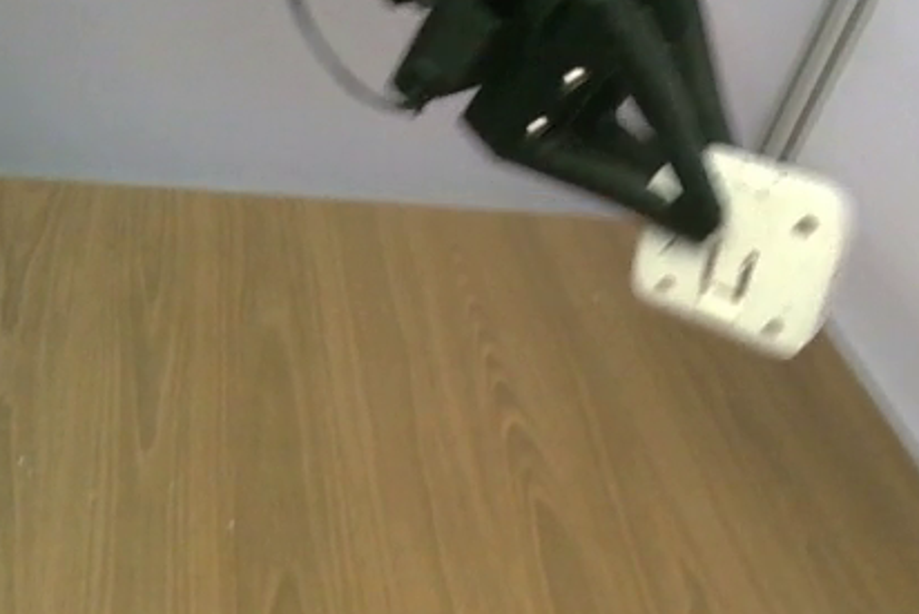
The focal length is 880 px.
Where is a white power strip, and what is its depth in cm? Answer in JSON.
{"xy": [759, 284], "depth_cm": 27.9}
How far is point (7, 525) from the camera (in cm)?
40.2
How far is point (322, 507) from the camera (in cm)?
45.5
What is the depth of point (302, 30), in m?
0.61
